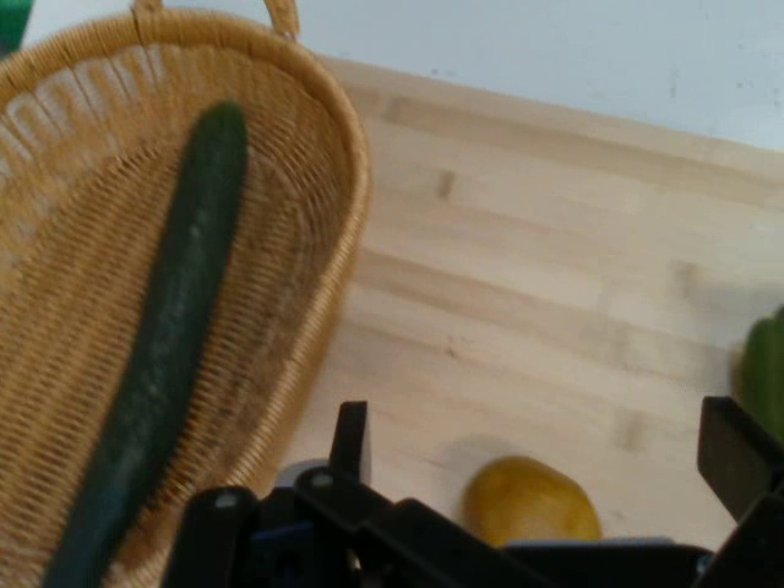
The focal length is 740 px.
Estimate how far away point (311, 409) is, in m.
0.41
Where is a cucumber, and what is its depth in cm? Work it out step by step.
Pixel: (142, 425)
Opposite edges: (134, 344), (198, 365)
Apparent size = √((198 - 134)² + (365 - 344)²) = 67 px
True size ≈ 3.2 cm
Depth = focal length × true size / apparent size = 740 × 3.2 / 67 = 35.3 cm
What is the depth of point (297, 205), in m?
0.46
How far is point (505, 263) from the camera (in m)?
0.44
